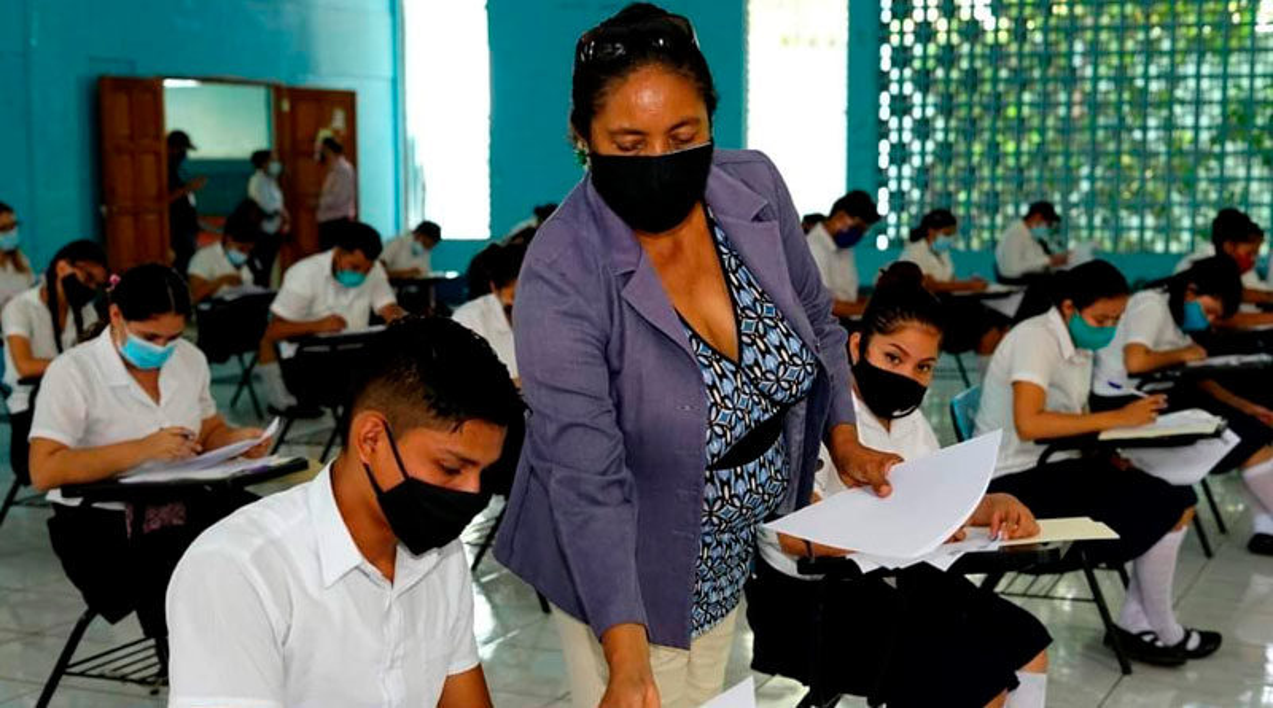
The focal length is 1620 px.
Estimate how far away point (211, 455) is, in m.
3.693
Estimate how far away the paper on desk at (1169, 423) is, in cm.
434.0
